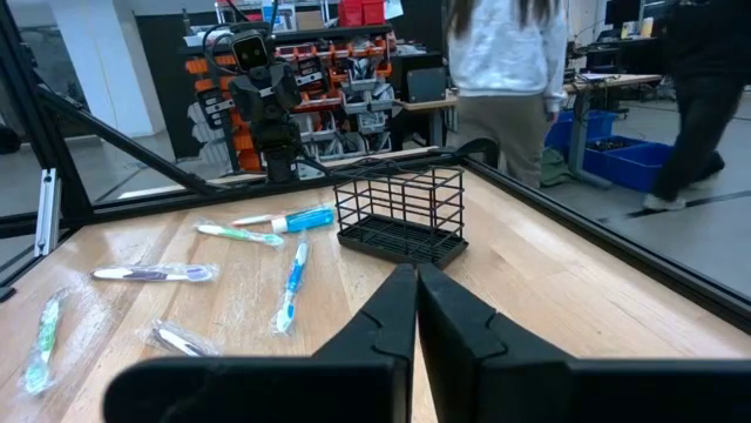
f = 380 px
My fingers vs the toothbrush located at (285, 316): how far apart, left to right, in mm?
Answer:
My estimate is 101 mm left.
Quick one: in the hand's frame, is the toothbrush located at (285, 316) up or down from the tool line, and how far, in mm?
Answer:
You'd move 169 mm down.
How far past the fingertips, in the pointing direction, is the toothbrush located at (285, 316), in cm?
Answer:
Around 21.9 cm to go.
